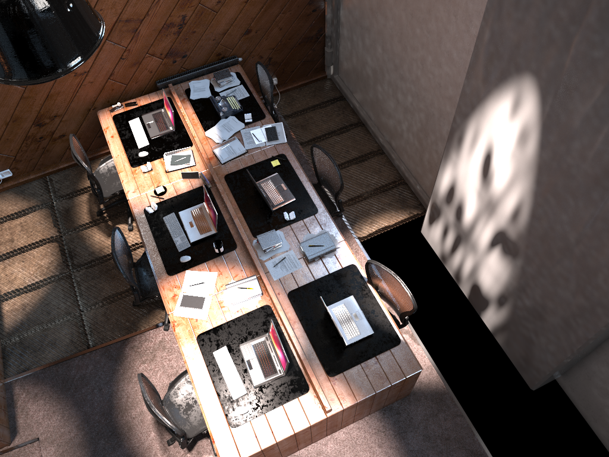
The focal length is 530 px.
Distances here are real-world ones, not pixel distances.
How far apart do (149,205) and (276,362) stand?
2.08 m

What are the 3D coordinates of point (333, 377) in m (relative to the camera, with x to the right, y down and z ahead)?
(0.23, 1.20, 4.26)

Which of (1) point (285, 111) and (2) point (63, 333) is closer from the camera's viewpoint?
(2) point (63, 333)

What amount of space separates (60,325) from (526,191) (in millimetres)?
4553

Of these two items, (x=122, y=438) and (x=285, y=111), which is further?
(x=285, y=111)

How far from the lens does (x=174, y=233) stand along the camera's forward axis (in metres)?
5.02

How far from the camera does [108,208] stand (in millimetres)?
6060

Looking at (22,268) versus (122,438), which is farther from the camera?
(22,268)

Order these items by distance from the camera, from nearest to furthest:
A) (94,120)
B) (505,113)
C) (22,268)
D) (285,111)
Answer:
(505,113), (22,268), (94,120), (285,111)

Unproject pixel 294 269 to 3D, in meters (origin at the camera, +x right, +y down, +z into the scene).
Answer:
(-0.09, 0.37, 4.80)

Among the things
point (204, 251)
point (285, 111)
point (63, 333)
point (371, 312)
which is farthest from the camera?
point (285, 111)

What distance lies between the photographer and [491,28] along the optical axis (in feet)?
11.2

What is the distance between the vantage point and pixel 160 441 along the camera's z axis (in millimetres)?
4730

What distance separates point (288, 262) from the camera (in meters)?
4.84

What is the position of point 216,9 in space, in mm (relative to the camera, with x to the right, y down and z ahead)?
(-956, -2388, 5748)

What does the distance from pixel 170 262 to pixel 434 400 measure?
8.99 ft

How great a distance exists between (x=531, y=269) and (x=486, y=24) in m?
1.83

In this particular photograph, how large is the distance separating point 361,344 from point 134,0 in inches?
158

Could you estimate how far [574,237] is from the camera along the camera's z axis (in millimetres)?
3453

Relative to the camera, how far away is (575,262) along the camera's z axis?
3536 millimetres

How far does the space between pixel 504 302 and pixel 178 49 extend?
171 inches

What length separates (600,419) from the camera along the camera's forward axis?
4520mm

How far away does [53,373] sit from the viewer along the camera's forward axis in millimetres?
5094
